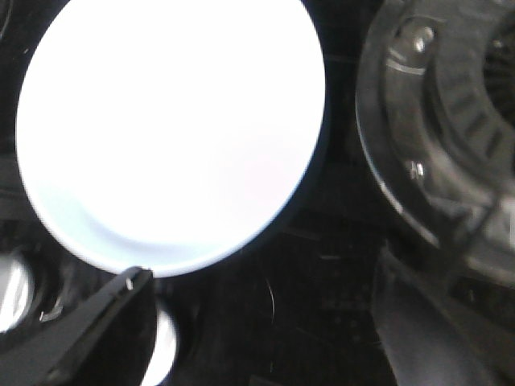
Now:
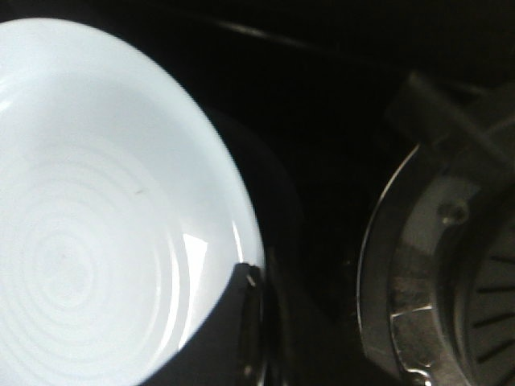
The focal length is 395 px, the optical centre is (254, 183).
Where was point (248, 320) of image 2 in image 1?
on the gripper
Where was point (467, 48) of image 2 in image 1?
out of view
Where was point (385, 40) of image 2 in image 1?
out of view
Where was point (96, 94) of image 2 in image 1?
out of view
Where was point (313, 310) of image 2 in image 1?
on the gripper
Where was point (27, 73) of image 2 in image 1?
out of view
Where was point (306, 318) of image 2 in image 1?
on the gripper
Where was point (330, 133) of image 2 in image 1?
[321, 15]
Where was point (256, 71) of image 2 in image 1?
out of view
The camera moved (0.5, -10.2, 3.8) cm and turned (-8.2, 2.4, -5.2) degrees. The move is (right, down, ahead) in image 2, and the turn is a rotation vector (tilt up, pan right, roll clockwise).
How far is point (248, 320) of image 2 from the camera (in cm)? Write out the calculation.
In image 1: it moves with the camera, so can't triangulate
Estimated depth ≈ 8.2 cm
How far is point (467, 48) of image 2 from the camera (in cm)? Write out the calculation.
In image 1: out of view, so can't triangulate
Estimated depth ≈ 16.6 cm
